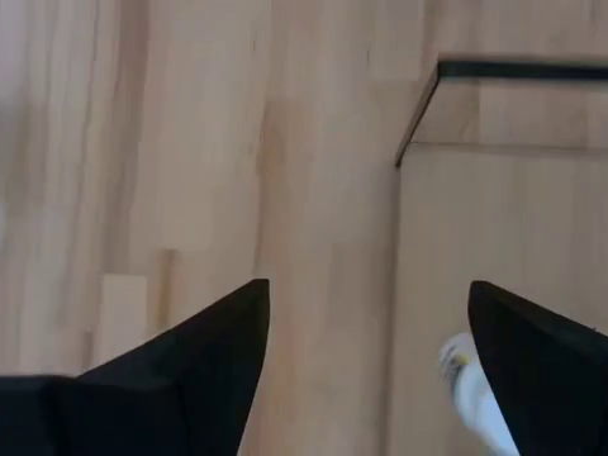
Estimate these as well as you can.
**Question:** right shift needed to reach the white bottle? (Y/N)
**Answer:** Y

